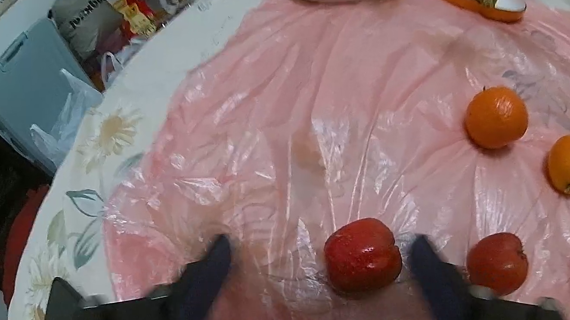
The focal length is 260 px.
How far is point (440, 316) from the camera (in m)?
0.074
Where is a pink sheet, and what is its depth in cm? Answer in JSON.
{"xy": [317, 118], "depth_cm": 16.5}
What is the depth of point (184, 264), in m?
0.124
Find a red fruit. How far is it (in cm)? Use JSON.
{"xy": [361, 254], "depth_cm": 10.2}
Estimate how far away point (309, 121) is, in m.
0.164
